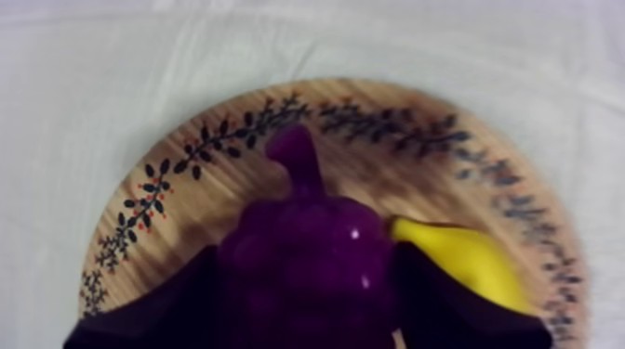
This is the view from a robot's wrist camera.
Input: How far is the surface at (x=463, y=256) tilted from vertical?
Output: ~65°
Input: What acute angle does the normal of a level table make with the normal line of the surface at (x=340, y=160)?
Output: ~2°
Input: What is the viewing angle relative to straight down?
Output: ~8°
